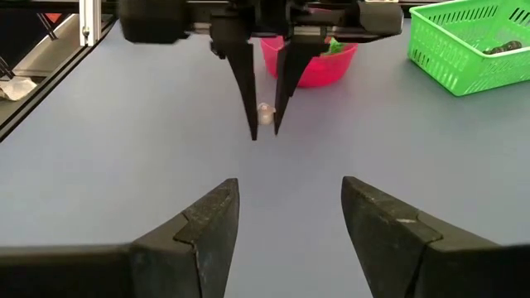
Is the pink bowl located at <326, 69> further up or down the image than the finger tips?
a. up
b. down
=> a
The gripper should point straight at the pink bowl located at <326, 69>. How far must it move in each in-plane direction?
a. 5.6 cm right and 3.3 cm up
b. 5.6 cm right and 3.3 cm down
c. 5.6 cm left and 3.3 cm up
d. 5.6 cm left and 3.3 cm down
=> a
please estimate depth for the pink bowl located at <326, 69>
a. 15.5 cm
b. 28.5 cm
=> b
